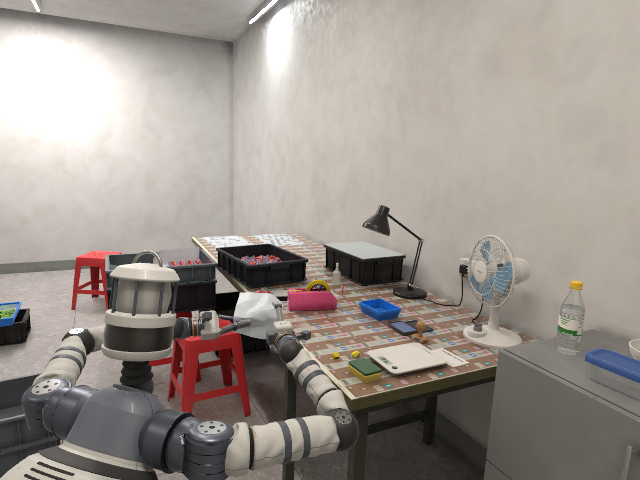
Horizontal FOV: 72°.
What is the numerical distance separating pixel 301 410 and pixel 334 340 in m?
1.051

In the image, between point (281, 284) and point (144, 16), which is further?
point (144, 16)

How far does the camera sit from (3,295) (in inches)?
165.41

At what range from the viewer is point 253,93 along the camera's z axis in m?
4.868

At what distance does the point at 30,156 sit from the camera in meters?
4.828

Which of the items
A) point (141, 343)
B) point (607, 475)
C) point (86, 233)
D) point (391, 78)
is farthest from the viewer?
point (86, 233)

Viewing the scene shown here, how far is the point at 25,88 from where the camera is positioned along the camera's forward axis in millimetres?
4701

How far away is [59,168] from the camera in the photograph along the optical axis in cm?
496.6

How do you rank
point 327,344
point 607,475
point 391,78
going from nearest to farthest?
point 607,475
point 327,344
point 391,78

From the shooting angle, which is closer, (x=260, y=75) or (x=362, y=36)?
(x=362, y=36)

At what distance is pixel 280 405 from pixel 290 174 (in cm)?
214.1

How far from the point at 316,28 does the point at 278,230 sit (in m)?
1.856

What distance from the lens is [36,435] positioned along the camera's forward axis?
6.237 ft

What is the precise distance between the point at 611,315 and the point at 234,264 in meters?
1.664

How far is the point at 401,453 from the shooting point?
6.988 ft

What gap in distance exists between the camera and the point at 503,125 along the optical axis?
5.996 ft

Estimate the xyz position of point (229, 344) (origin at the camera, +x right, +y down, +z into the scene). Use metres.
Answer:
(-0.476, 0.549, 2.305)

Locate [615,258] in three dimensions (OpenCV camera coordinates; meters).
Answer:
(0.974, 0.061, 1.445)

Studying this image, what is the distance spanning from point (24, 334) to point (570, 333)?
3.468 m

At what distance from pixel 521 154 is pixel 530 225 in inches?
11.29

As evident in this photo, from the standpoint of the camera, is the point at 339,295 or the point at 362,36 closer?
the point at 339,295

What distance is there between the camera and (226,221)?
5.899 m

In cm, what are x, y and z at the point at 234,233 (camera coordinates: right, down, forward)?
(-115.1, -8.8, 590.7)
